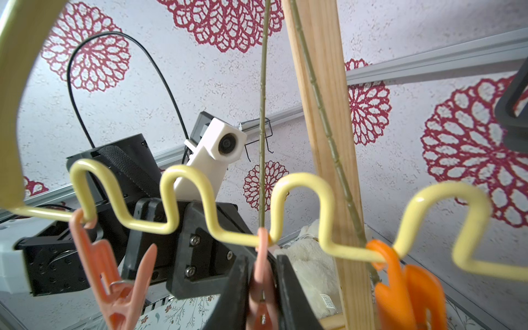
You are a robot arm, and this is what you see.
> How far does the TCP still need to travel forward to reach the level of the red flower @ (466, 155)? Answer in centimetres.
21.4 cm
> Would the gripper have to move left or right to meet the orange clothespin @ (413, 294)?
right
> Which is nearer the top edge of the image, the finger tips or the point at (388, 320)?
the finger tips
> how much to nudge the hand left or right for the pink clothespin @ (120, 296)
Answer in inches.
3.3 in to the left
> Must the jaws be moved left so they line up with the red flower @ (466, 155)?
nope
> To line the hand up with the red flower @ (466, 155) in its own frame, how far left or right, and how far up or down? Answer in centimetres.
33.3 cm to the right / 3.8 cm down
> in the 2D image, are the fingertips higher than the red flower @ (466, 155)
nope
